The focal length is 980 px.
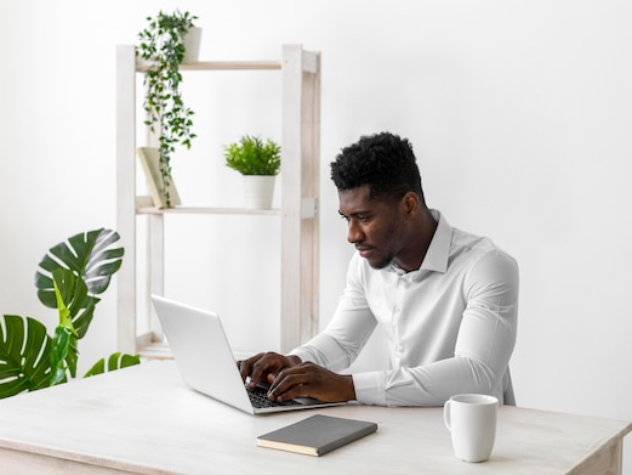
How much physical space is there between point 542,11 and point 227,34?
3.97 ft

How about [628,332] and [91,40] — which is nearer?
[628,332]

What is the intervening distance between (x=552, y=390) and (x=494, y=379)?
1.29m

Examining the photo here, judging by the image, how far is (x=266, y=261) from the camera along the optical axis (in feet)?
12.4

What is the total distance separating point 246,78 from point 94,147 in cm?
74

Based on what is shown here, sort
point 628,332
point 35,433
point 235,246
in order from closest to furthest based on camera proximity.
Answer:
point 35,433 → point 628,332 → point 235,246

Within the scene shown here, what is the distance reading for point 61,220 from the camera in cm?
411

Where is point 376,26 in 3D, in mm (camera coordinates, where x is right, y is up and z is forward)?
(219, 760, 3537)

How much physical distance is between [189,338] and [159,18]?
1725mm

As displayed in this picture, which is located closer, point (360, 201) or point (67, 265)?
point (360, 201)

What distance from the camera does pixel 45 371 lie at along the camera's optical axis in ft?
11.0

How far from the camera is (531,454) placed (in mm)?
1690

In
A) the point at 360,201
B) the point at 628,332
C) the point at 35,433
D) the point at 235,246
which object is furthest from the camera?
the point at 235,246

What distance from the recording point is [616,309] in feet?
10.5

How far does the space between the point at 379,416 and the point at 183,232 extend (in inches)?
82.4

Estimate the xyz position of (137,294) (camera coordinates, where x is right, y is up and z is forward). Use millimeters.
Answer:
(-721, -230, 3977)

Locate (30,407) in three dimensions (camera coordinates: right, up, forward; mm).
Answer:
(-596, -355, 2060)

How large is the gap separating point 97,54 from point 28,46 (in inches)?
13.6

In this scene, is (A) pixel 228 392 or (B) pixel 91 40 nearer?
(A) pixel 228 392

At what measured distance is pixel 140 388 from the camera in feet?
7.28

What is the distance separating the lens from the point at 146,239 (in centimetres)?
389

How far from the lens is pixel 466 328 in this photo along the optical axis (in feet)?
7.25

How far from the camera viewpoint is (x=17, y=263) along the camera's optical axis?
166 inches
